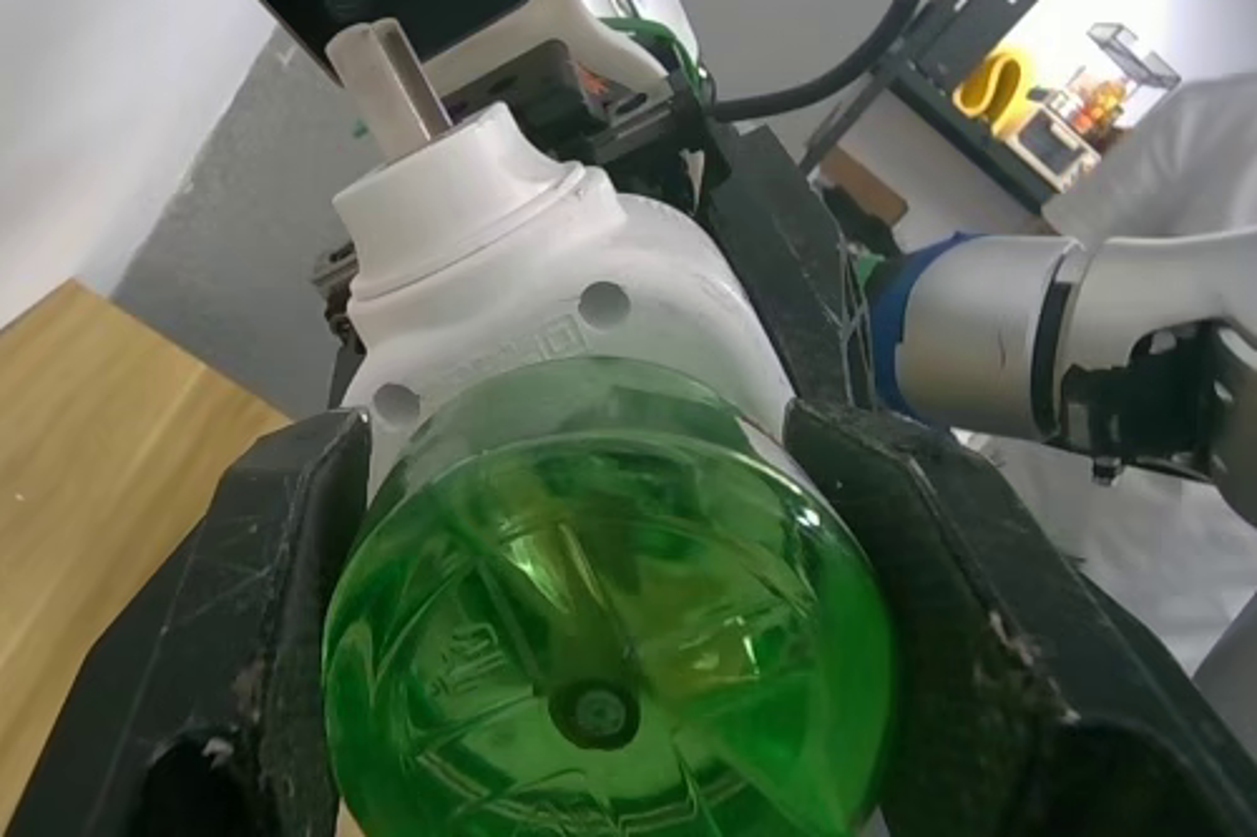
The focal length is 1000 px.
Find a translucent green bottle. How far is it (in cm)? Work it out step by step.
Pixel: (612, 649)
Edges: (359, 539), (874, 796)
Size in the image = sqrt((874 - 359)**2 + (796 - 539)**2) = 576 px
True size ~ 4.3 cm
Depth = focal length * true size / size in the image = 1000 * 4.3 / 576 = 7.5 cm
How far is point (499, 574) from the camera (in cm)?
7.6
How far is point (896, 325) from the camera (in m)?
0.304
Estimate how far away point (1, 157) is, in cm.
34.3
